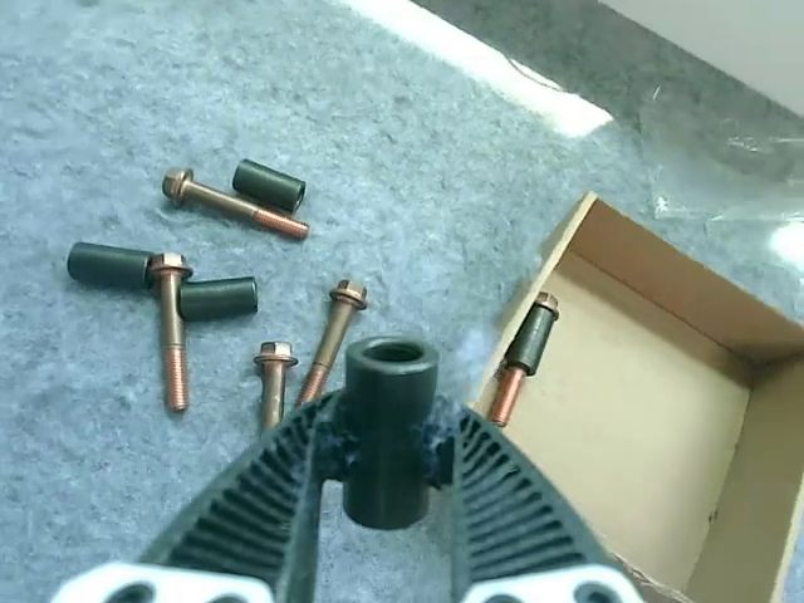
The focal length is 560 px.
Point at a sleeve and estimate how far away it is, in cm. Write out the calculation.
Location: (391, 378)
Opposite edges: (384, 529), (393, 336)
Apparent size = √((393 − 384)² + (529 − 336)²) = 193 px
Actual size ≈ 3.8 cm
Distance = focal length × actual size / apparent size = 560 × 3.8 / 193 = 11.0 cm
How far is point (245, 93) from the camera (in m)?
0.329
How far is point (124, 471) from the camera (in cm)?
24.4
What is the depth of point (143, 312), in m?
0.271
